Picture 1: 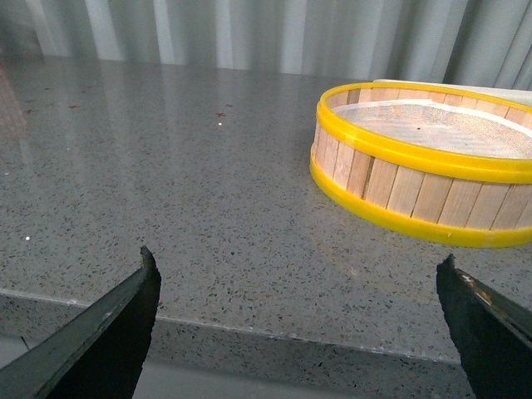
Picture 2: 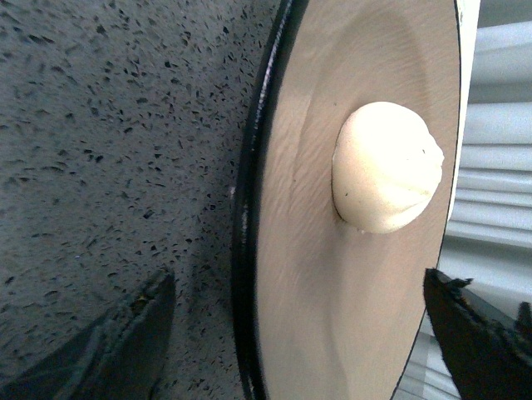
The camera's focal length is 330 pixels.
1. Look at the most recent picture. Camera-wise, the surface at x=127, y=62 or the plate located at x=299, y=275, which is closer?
the surface at x=127, y=62
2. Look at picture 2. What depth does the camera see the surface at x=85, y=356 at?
0.064 metres
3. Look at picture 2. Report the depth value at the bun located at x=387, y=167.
0.125 metres
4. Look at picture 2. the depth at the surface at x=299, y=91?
0.081 metres
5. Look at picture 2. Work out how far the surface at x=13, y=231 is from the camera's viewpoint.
0.074 metres
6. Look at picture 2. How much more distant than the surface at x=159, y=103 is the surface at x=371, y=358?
0.073 metres
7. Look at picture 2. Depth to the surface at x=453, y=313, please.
0.085 metres
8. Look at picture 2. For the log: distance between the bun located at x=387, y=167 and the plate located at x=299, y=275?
0.053 metres
